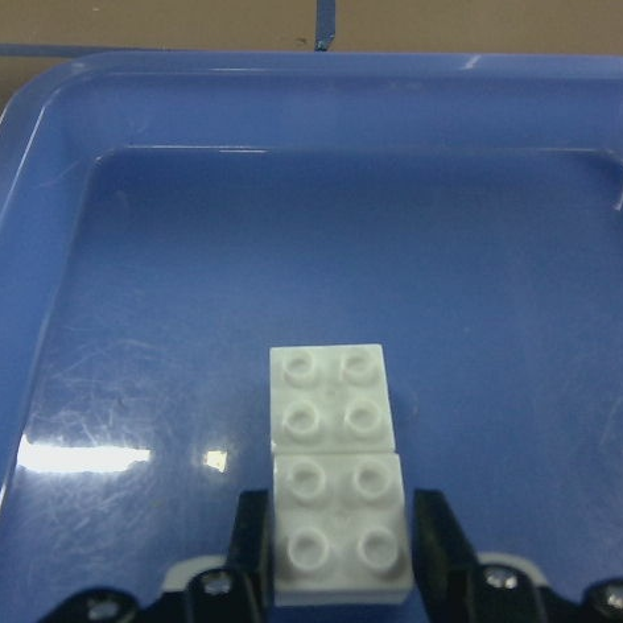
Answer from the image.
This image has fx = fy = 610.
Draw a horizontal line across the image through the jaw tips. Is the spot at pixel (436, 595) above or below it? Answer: below
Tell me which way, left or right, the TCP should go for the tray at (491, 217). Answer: right
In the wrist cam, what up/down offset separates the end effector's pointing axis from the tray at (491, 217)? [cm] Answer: 8.3 cm up
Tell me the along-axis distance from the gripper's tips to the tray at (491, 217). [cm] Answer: 8.1 cm
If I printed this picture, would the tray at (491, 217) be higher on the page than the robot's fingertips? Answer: yes
